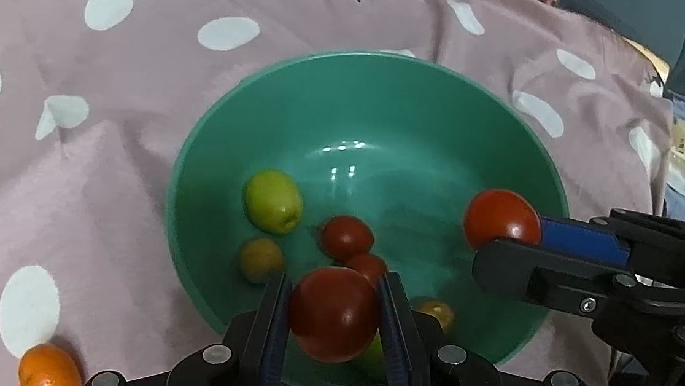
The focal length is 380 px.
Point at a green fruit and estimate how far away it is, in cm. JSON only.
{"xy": [272, 199], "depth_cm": 22.7}
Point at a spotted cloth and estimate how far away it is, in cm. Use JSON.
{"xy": [23, 107], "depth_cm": 30.2}
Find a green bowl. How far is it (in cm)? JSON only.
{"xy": [391, 141], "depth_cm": 27.5}
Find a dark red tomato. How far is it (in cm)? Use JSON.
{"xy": [333, 318], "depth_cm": 10.4}
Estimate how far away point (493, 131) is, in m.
0.226
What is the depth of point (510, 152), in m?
0.218
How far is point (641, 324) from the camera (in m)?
0.070
